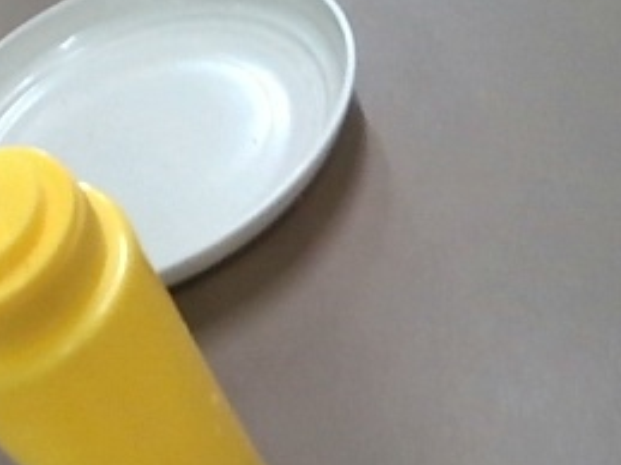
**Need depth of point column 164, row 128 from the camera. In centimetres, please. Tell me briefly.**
The z-distance from the camera to point column 164, row 128 is 39 cm.

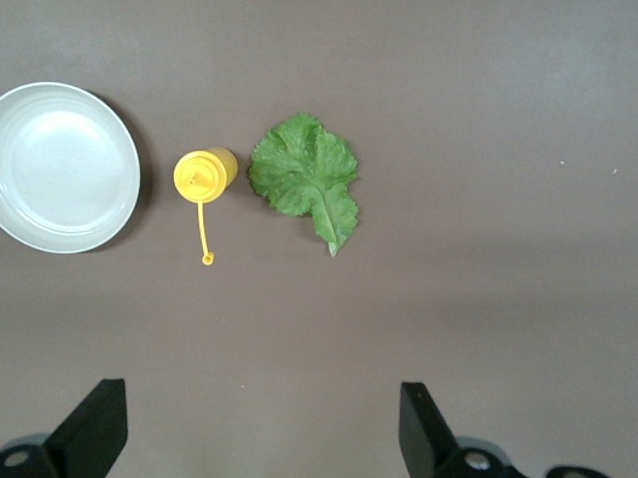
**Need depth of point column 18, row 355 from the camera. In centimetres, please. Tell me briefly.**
The z-distance from the camera to point column 18, row 355 is 60 cm.

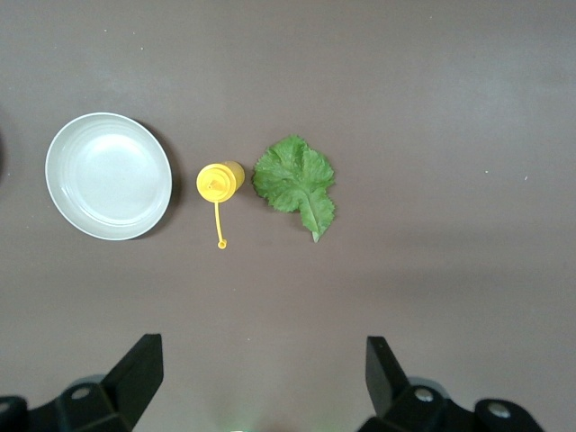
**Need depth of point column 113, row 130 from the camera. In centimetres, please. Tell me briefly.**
The z-distance from the camera to point column 113, row 130 is 54 cm.

